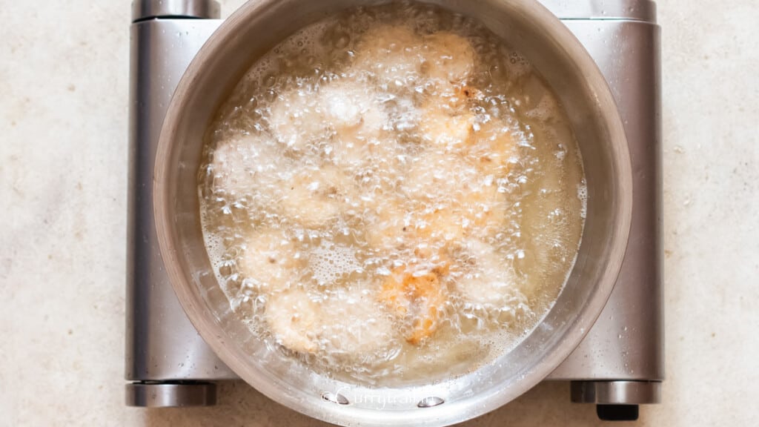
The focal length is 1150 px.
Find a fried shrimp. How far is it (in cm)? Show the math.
Position in the image: (415, 299)
Edge pixels: (408, 266), (423, 339)
Span in pixels = sqrt((423 - 408)**2 + (339 - 266)**2) = 75 px
Physical span ~ 3.9 cm
Distance from the camera = focal length * physical span / span in pixels = 1150 * 3.9 / 75 = 59.8 cm
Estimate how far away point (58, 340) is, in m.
0.640
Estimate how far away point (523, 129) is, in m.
0.605
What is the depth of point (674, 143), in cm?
64.4
